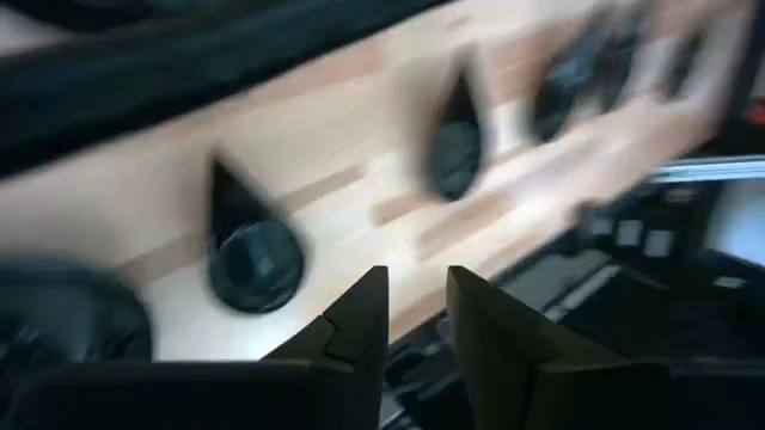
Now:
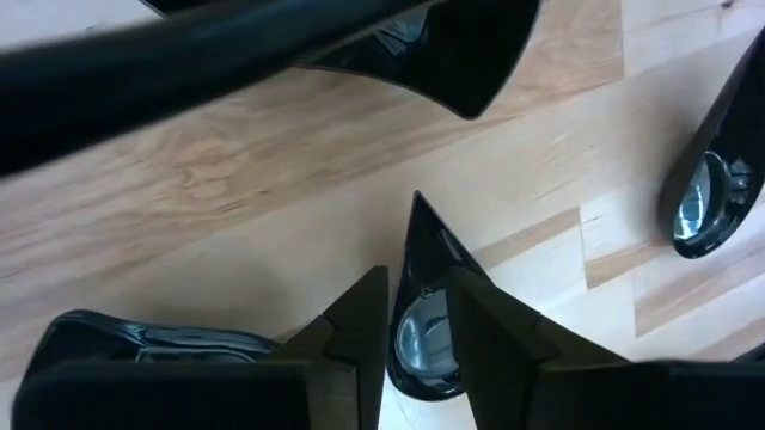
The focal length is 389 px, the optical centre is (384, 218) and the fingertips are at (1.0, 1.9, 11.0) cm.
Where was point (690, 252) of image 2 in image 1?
[454, 195]
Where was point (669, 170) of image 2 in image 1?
[430, 137]
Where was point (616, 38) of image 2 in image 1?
[378, 41]
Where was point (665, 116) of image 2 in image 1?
[421, 98]
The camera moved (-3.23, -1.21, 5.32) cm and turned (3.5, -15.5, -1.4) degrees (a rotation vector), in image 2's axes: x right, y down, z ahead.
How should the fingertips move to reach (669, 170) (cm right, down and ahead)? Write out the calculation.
In image 1: (430, 137)
Lens distortion: small
With the camera's turn undone = (430, 137) rotated by (-3.5, 15.5, 1.4) degrees = (544, 159)
Parallax in x = 544 − 669 = -125 px
Pixels from centre = 544 − 384 = 160 px
Depth = (focal length × move right − pixels from centre × move ahead) / parallax = (389 × (-3.23) − 160 × 5.32) / (-125) = (-1256.47 − 851.2) / (-125) = -2107.67 / (-125) = 16.9 cm
Right of the camera ≈ 12.6 cm
Down from the camera ≈ -2.1 cm
From the fingertips = (right, down, depth) − fingertips = (12.6, -2.1, 16.9) − (1.0, 1.9, 11.0) = (11.6, -4.0, 5.9) cm
Would the fingertips close on that exact spot? no
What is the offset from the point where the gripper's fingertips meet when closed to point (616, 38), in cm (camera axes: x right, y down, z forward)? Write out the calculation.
In image 1: (378, 41)
Lens distortion: small
With the camera's turn undone = (378, 41) rotated by (-3.5, 15.5, 1.4) degrees = (488, 65)
Parallax in x = 488 − 616 = -128 px
Pixels from centre = 488 − 384 = 104 px
Depth = (focal length × move right − pixels from centre × move ahead) / parallax = (389 × (-3.23) − 104 × 5.32) / (-128) = (-1256.47 − 553.28) / (-128) = -1809.75 / (-128) = 14.1 cm
Right of the camera = (x − centre x) × depth / focal length = (616 − 384) × 14.1 / 389 = 8.4 cm
Down from the camera = (y − centre y) × depth / focal length = (38 − 218) × 14.1 / 389 = -6.5 cm
From the fingertips = (right, down, depth) − fingertips = (8.4, -6.5, 14.1) − (1.0, 1.9, 11.0) = (7.4, -8.4, 3.1) cm
Would the fingertips close on that exact spot? no
